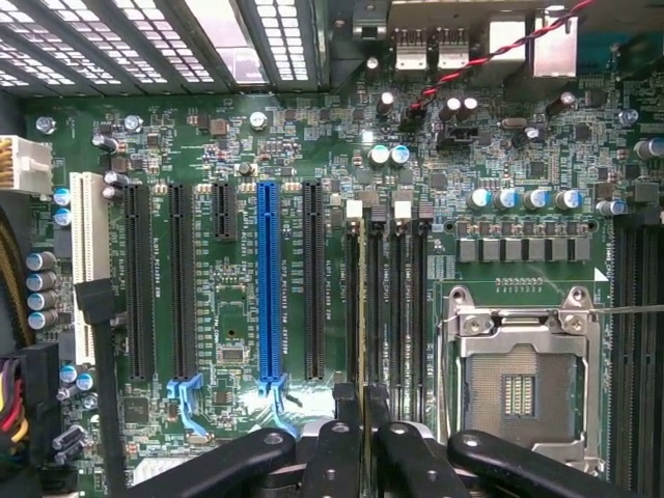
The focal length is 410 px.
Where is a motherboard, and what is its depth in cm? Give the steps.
Location: (294, 246)
Endpoints: (58, 282), (614, 273)
Apparent size = sqrt((614 - 58)^2 + (282 - 273)^2) = 556 px
Physical size ≈ 26.4 cm
Distance = focal length * physical size / apparent size = 410 * 26.4 / 556 = 19.5 cm
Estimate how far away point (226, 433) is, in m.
0.20
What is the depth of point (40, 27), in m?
0.13
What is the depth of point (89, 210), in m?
0.18
